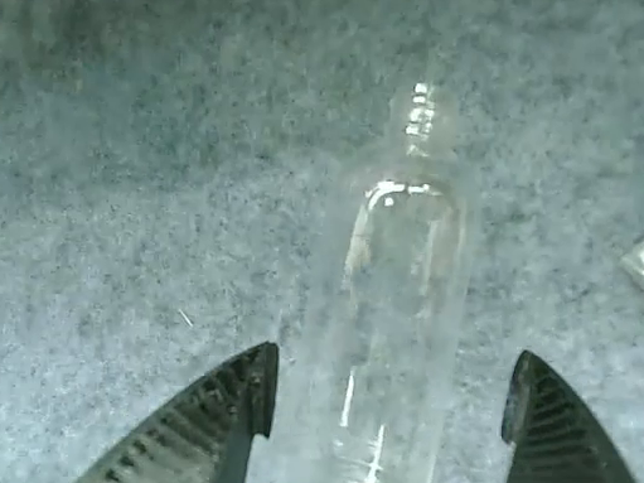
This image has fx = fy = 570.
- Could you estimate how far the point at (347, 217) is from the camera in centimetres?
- The point at (347, 217) sits 18.3 cm from the camera.
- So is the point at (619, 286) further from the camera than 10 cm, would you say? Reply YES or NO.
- YES.
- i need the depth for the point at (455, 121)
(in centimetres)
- Relative to the camera, the point at (455, 121) sits at a depth of 17.5 cm.
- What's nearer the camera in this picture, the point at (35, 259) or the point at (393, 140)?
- The point at (35, 259) and the point at (393, 140) differ in depth, and the closer of them is the point at (393, 140).
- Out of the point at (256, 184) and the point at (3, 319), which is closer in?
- In the depth comparison of the point at (256, 184) and the point at (3, 319), the closer one is the point at (256, 184).
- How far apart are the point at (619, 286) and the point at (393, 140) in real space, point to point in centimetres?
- The distance from the point at (619, 286) to the point at (393, 140) is 7.8 cm.
